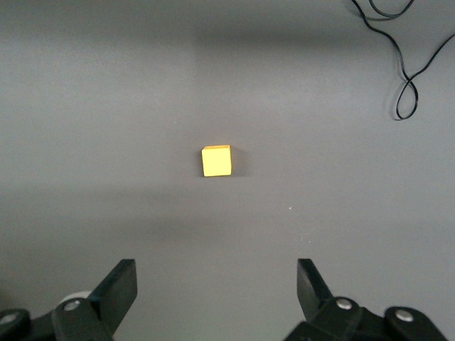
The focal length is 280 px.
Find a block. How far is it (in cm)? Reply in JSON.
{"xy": [217, 163], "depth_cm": 50.5}
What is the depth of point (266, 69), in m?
0.52
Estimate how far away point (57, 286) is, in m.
0.61
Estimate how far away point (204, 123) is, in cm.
53.7
